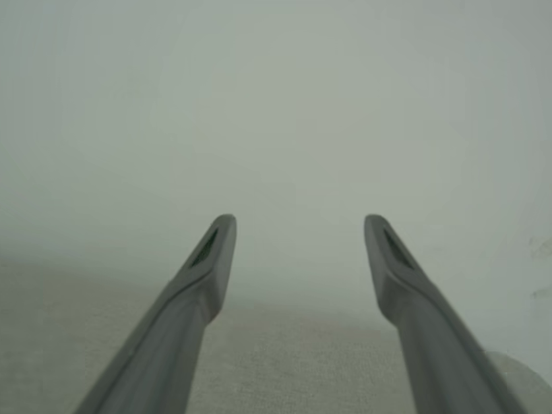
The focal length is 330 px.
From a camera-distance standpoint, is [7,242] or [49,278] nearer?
[49,278]

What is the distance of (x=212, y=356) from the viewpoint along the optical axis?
0.336m

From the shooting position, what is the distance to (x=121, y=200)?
59.2cm

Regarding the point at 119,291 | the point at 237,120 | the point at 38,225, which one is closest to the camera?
the point at 119,291

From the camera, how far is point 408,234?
1.766 ft

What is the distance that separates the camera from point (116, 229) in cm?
60.9

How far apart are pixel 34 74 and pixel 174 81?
0.805 ft

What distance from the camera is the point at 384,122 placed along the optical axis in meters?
0.497

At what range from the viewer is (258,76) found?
504mm

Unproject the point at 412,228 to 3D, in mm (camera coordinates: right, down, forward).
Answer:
(231, 36, 536)

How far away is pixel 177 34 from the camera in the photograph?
503mm

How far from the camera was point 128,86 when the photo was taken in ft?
1.751

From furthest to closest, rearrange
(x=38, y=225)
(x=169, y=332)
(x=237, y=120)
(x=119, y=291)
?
1. (x=38, y=225)
2. (x=237, y=120)
3. (x=119, y=291)
4. (x=169, y=332)

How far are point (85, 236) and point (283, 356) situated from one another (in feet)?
1.536

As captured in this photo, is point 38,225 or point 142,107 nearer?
point 142,107

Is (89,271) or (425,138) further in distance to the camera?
(89,271)

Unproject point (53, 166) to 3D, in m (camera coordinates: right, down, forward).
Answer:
(-0.398, -0.073, 0.592)

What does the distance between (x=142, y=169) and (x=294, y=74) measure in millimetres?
303

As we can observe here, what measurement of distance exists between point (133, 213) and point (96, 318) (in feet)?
0.838

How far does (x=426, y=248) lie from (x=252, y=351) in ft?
1.155

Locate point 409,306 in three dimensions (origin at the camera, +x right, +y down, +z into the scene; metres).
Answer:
(0.031, 0.023, 0.073)

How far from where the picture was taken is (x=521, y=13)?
1.428 ft

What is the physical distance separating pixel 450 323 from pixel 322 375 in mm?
306
